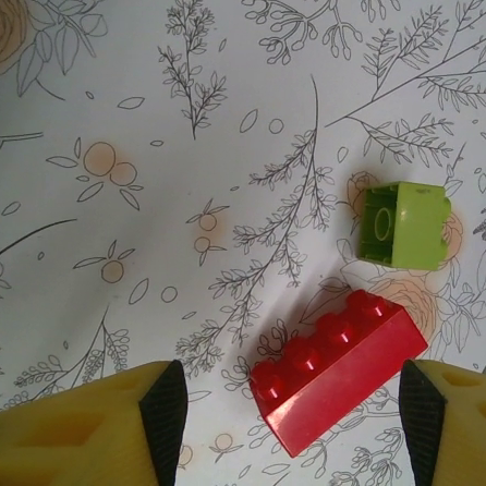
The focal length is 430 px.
**To close the horizontal gap between the small lime green lego at (403, 222) and the gripper by moving only the small lime green lego at (403, 222), should it be shifted left or right?**
left

**Would a line sliding down from the top of the photo reach the red lego at (338, 368) before the small lime green lego at (403, 222)?**
no

**If the robot must leave behind whichever item appears nearer the bottom of the photo, which of the small lime green lego at (403, 222) or the red lego at (338, 368) does it take?**
the small lime green lego

